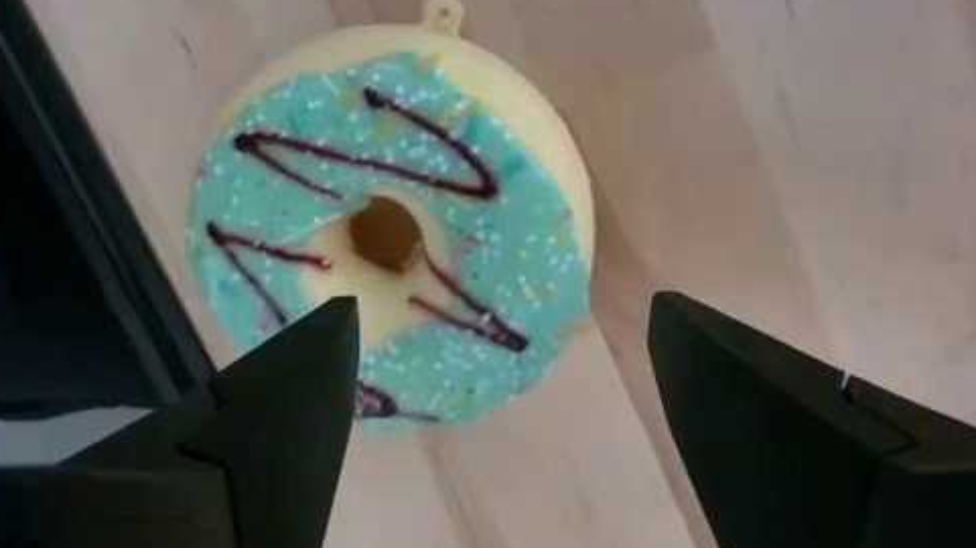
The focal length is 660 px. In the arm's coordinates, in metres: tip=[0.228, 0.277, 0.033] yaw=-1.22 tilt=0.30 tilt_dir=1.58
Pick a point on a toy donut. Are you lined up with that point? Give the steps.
Toy donut: at (394, 185)
Where the gripper would land: (531, 310)
Offset right in the picture ~ -0.025 m
Offset up in the picture ~ 0.021 m
Picture right, in the arm's axes = (cos(yaw), sin(yaw)) = (cos(-1.22), sin(-1.22)) = (0.344, -0.939)
Picture up, in the arm's axes = (-sin(yaw), cos(yaw)) = (0.939, 0.344)
Move = offset right * picture right + offset up * picture up = -0.025 * (0.344, -0.939) + 0.021 * (0.939, 0.344) = (0.011, 0.031) m
Target = tip + move = (0.228, 0.277) + (0.011, 0.031) = (0.239, 0.308) m
Distance to move = sqrt(0.011**2 + 0.031**2) = 0.033 m
Lined up (within 0.02 m)? 0.033 >= 0.02, so no
